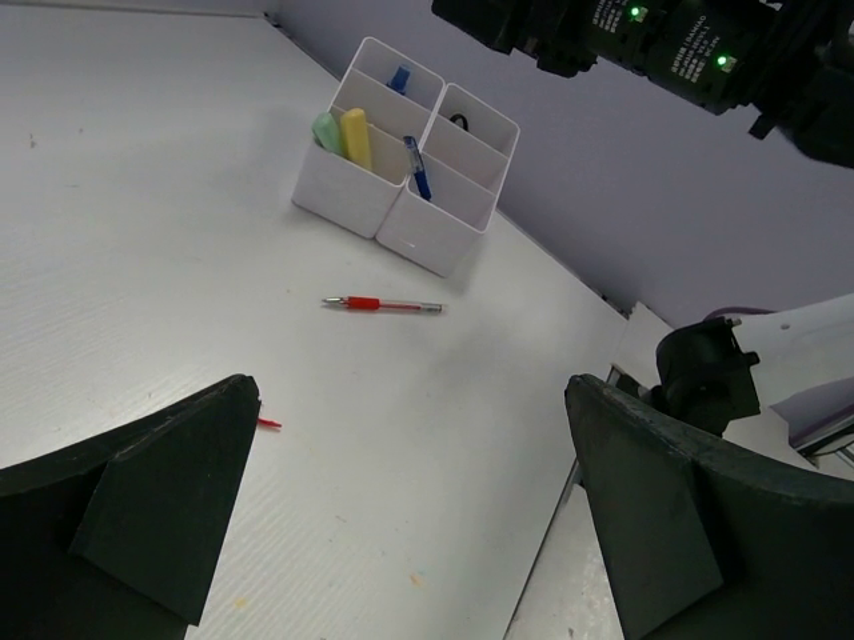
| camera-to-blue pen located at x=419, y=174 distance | 0.51 m |
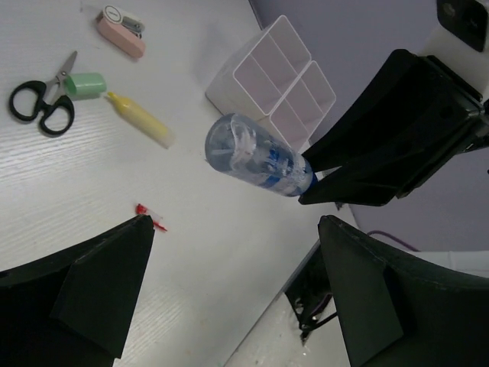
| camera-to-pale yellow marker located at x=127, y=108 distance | 0.38 m |
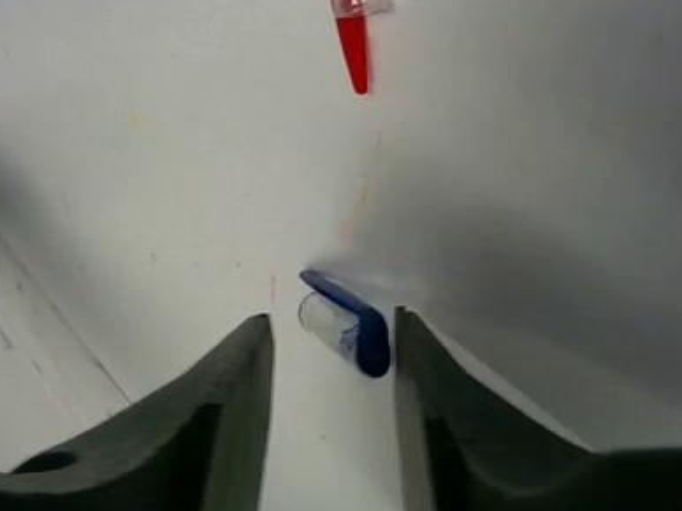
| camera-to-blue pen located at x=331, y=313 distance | 0.18 m |
